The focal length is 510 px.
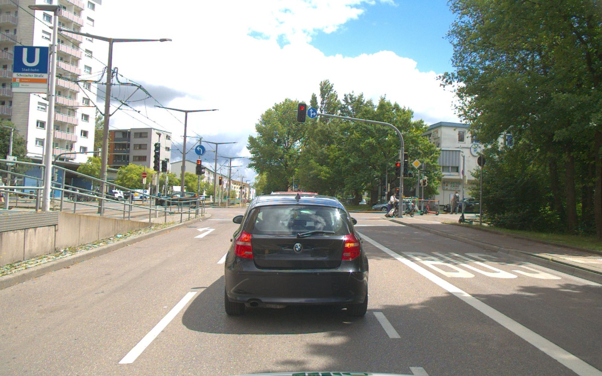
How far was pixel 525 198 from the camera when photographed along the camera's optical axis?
20.8m

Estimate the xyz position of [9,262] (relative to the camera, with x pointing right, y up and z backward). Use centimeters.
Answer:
(-500, -124, -854)

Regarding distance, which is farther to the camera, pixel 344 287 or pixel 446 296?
pixel 446 296

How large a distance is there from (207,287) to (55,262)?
3.40 metres

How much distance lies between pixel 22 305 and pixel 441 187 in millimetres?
61324

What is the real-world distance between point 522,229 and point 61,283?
1728 cm

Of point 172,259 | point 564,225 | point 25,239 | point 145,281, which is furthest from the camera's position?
point 564,225

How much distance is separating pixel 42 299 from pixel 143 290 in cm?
131

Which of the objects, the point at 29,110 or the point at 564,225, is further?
the point at 29,110

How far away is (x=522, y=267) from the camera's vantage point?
10563 millimetres

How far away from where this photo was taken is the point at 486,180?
22.6m

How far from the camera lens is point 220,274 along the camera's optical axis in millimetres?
8915

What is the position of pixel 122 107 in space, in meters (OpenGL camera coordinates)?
(-10.52, 4.23, -28.96)

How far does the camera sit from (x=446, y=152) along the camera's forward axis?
62.7 metres

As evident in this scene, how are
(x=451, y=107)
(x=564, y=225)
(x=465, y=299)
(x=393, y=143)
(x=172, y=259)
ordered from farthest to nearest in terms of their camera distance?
(x=393, y=143) > (x=451, y=107) > (x=564, y=225) > (x=172, y=259) > (x=465, y=299)

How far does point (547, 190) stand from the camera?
68.3ft

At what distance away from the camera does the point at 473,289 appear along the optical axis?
789 cm

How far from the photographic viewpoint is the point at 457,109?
2376 cm

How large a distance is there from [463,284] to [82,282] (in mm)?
6198

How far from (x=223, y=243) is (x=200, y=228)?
6.08 metres

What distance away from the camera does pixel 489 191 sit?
22811mm

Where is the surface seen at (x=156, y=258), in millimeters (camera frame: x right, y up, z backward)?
(-3220, -1513, -10931)

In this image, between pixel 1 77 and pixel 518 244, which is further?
pixel 1 77
